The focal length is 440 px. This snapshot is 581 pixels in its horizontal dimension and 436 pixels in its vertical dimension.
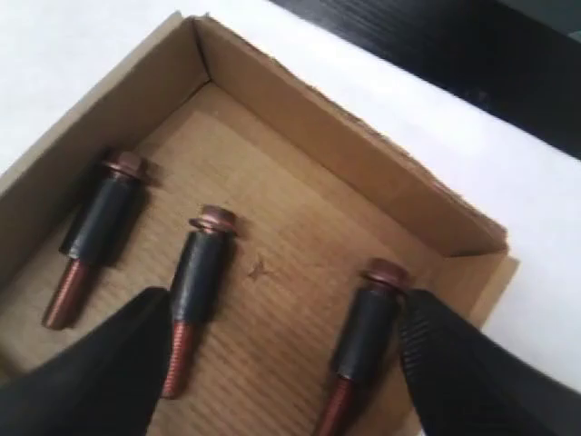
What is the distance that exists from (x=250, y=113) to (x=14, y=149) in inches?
4.09

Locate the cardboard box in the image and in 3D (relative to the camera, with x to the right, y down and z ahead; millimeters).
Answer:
(300, 99), at (4, -39, 174)

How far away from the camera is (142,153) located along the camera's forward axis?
0.198m

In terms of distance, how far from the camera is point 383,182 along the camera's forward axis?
0.592 ft

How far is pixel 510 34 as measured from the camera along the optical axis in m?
0.235

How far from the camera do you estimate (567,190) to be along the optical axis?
212mm

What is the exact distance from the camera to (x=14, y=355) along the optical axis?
0.570 ft

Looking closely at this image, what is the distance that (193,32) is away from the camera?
18.2cm

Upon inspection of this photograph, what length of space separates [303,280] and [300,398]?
0.150ft

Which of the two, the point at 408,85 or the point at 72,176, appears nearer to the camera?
the point at 72,176

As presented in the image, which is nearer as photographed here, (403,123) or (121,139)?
(121,139)

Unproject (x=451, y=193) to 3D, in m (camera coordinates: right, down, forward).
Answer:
(0.059, -0.002, 0.165)

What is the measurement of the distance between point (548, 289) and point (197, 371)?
6.10 inches

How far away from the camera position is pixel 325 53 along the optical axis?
8.72 inches

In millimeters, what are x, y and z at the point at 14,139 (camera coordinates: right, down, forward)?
(-122, -26, 198)

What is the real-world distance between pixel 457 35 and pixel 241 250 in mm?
157

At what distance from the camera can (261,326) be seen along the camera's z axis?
7.19 inches

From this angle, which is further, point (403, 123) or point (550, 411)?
point (403, 123)
